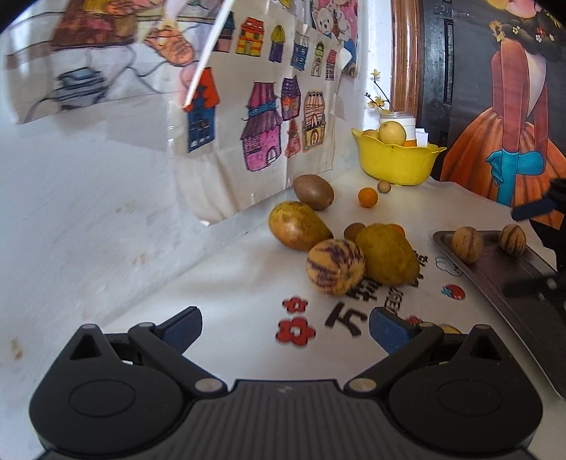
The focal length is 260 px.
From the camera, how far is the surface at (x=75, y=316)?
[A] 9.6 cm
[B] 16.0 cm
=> B
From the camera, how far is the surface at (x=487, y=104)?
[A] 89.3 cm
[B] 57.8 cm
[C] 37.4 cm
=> B
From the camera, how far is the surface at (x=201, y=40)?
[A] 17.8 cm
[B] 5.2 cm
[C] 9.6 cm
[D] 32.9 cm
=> A
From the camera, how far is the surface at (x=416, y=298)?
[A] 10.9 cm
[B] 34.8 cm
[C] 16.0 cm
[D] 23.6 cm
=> D
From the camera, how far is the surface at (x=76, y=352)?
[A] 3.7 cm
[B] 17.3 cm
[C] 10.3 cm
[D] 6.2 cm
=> D
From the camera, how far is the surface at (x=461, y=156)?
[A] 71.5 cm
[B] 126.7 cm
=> A
